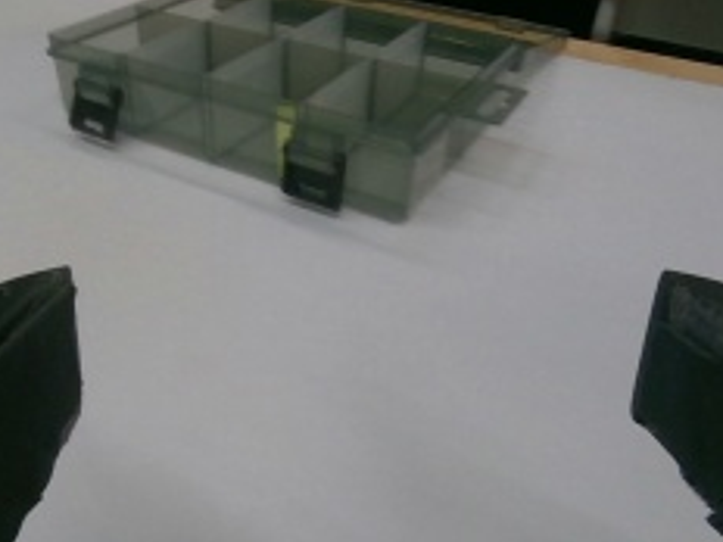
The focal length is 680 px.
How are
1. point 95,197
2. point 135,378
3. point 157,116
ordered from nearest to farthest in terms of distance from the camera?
point 135,378, point 95,197, point 157,116

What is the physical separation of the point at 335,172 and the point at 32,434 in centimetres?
20.3

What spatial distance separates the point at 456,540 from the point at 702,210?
19.7cm

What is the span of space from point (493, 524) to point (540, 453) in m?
0.028

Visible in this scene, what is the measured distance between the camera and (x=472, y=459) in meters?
0.189

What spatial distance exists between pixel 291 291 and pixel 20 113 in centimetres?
20.2

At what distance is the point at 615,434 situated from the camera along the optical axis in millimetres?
200

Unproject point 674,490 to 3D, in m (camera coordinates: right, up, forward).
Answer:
(0.081, -0.058, 0.187)

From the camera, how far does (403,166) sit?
0.859ft

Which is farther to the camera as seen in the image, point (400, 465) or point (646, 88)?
point (646, 88)

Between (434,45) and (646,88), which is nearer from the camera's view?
(434,45)

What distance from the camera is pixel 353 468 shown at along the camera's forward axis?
0.603 feet

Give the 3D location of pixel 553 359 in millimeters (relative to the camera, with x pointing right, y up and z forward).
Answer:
(60, -28, 222)

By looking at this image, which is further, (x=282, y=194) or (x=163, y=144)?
(x=163, y=144)

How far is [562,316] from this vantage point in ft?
0.783

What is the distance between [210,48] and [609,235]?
216mm

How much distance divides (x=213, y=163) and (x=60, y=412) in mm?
236

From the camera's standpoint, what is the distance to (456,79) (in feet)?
1.006

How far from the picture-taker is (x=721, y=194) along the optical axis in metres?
0.309

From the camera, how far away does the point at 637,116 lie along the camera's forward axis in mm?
371

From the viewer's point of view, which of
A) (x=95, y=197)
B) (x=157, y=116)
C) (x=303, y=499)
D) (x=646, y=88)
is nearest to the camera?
(x=303, y=499)

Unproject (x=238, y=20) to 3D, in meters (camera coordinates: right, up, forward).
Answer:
(-0.068, 0.138, 0.366)

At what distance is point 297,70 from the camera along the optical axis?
33.3 centimetres
